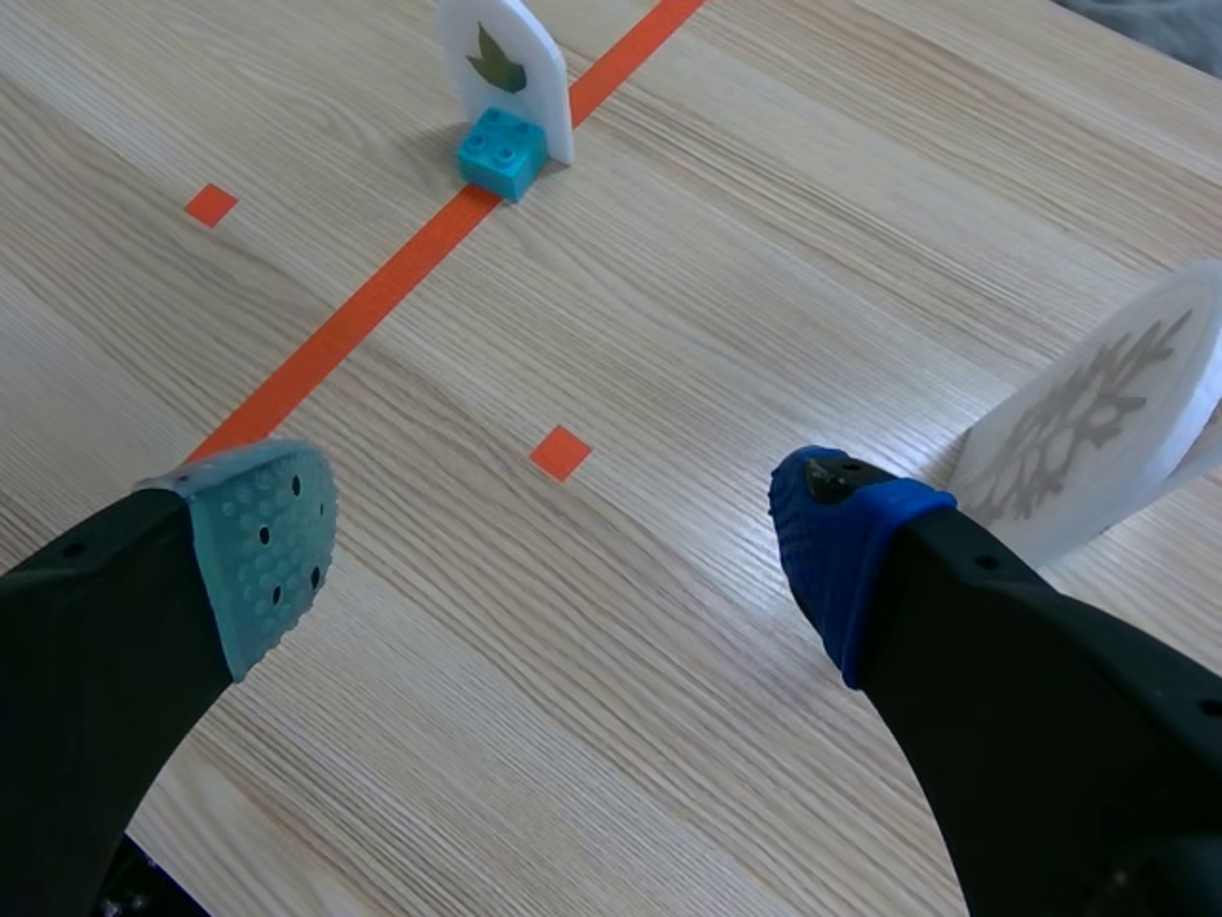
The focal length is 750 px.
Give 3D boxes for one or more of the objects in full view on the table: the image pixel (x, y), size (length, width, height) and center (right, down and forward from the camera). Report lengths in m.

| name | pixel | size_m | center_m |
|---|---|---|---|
| teal toy block | [501, 153] | [0.034, 0.033, 0.022] | [-0.053, -0.148, 0.368] |

